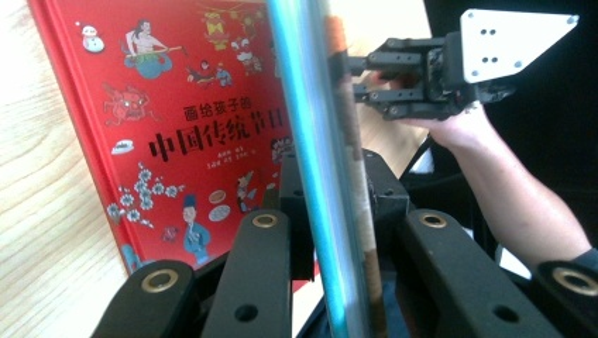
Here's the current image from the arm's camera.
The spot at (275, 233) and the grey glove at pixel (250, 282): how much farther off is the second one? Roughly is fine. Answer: no grey glove visible
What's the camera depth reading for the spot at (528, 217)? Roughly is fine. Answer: 372 millimeters
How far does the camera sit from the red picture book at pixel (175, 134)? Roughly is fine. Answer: 197 millimeters
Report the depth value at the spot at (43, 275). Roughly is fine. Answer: 162 millimeters
